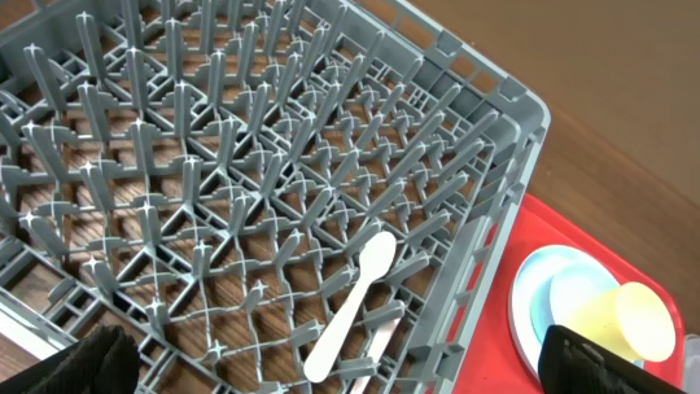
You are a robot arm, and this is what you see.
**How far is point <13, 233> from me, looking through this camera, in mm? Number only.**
334

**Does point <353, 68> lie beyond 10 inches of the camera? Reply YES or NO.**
YES.

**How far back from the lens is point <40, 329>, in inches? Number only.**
11.6

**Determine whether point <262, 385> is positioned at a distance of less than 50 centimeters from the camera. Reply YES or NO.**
YES.

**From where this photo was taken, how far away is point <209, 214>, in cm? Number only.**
39.7

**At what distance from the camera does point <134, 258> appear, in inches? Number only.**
14.1

